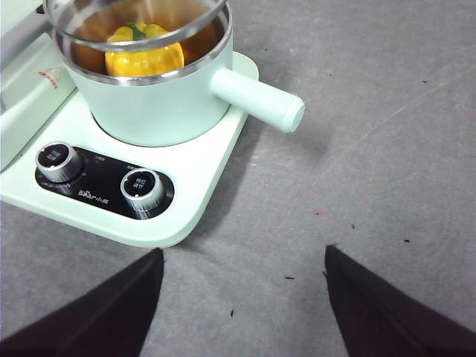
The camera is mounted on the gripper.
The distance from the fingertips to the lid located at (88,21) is 12.5 inches.
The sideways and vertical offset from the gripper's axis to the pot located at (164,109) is 2.7 inches to the left and 0.8 inches up.
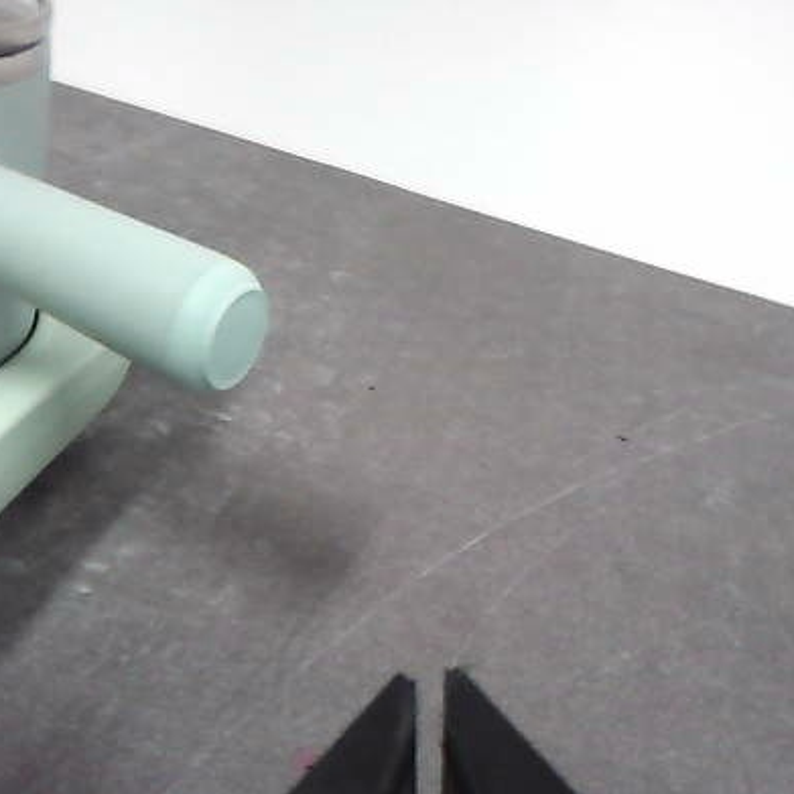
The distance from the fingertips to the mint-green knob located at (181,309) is 4.6 inches.
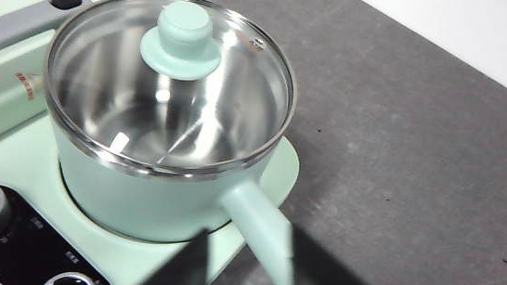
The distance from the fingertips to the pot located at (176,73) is 5.7 inches.
